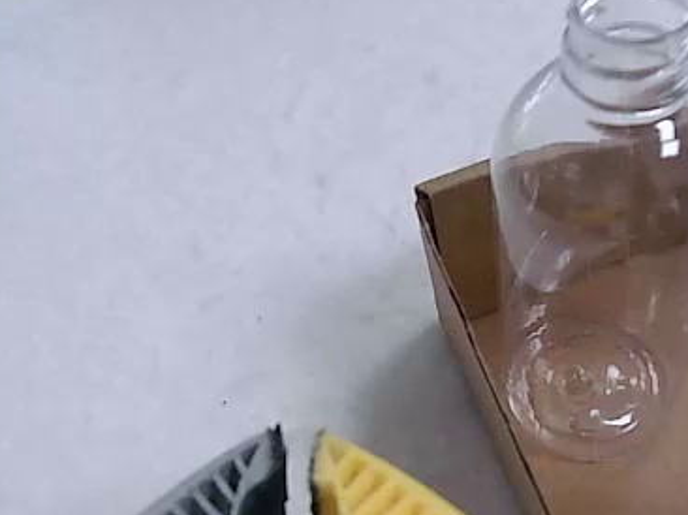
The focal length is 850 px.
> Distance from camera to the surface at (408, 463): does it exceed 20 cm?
yep
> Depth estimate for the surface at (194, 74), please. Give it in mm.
About 390 mm from the camera.
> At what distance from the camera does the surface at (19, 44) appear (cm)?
About 43.3 cm from the camera.
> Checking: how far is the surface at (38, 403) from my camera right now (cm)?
Roughly 29.7 cm.
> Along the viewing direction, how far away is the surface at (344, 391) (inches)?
Estimated at 11.0 in.
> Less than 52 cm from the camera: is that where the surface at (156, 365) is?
yep
